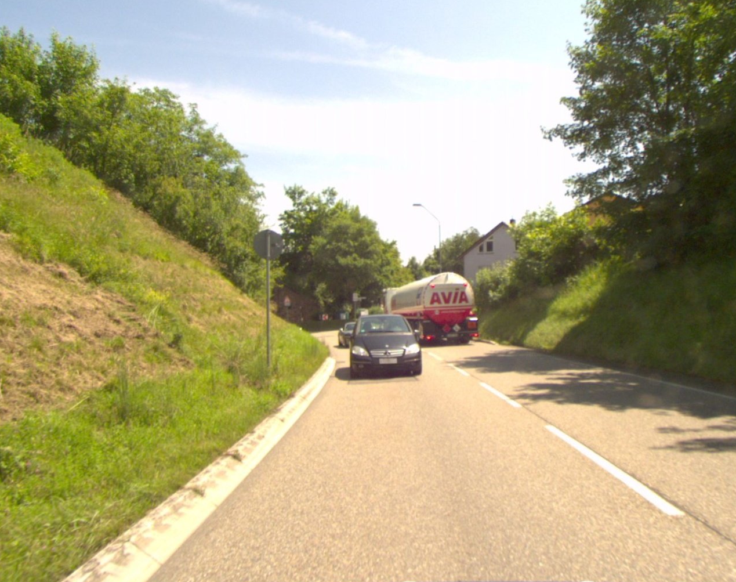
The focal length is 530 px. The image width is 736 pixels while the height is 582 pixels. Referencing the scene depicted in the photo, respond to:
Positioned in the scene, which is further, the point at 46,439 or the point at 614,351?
the point at 614,351

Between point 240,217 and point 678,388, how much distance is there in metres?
24.1

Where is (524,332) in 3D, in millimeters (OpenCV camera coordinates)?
(7280, 1939, 23652)

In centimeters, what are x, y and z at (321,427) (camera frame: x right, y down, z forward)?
(-66, 205, 785)

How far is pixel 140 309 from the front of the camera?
9.99 m

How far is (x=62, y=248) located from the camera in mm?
10169

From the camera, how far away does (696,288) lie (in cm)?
1357

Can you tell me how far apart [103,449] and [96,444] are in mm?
203

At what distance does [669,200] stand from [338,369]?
1168 cm

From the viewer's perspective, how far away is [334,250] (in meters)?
54.5

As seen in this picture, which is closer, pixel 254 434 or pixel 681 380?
pixel 254 434

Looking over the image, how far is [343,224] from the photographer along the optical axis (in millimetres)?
55126

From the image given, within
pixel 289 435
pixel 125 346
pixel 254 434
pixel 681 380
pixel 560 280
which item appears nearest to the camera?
pixel 254 434

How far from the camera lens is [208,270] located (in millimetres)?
21755

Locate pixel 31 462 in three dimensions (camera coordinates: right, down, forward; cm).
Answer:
(-277, 145, 458)

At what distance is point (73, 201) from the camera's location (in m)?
15.4

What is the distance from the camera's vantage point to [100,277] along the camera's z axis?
10.0 meters

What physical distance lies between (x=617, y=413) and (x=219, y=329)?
8.76 m

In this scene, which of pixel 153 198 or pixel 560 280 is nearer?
pixel 560 280

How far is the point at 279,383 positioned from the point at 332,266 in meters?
43.6

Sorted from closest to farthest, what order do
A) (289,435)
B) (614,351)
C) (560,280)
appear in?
1. (289,435)
2. (614,351)
3. (560,280)

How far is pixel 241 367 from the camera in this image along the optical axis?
10.4m

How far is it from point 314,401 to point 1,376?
529 centimetres
